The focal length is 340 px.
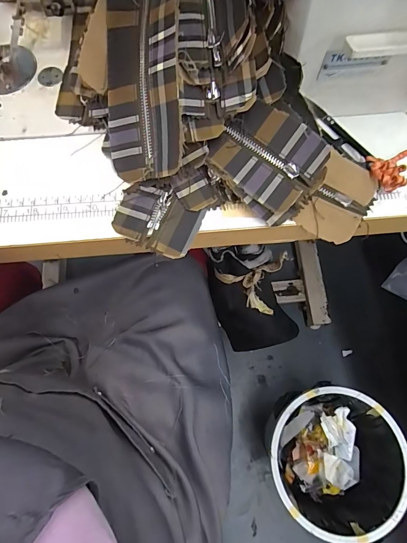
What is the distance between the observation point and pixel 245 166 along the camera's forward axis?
27.5 cm

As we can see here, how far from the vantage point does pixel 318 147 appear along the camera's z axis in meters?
0.27

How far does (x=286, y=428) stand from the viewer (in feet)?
2.46

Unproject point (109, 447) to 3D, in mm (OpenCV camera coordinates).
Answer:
(-86, 162, 309)

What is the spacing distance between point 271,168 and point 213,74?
0.09 m

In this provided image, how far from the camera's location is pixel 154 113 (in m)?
0.27

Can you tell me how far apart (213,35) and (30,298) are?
391mm

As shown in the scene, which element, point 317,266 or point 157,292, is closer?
point 157,292

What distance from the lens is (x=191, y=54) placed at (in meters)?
0.26

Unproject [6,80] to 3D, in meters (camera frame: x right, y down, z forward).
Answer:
(-0.192, -0.186, 0.327)

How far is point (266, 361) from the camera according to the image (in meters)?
0.97

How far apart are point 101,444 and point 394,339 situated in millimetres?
859

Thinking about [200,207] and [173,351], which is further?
[173,351]

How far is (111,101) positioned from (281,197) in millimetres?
165

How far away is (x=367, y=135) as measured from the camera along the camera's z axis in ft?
0.99

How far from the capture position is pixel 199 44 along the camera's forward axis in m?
0.27

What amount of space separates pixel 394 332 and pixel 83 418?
0.87 m

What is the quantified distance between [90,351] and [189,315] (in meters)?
0.15

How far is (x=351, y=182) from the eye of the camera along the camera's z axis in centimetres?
27.9

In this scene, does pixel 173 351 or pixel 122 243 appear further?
pixel 173 351

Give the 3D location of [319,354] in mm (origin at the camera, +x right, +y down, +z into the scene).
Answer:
(338, 242, 975)

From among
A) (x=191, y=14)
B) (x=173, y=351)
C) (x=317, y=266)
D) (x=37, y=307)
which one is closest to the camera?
(x=191, y=14)

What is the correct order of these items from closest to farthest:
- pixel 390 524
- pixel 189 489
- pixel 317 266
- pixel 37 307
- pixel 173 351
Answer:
pixel 189 489 < pixel 173 351 < pixel 37 307 < pixel 390 524 < pixel 317 266
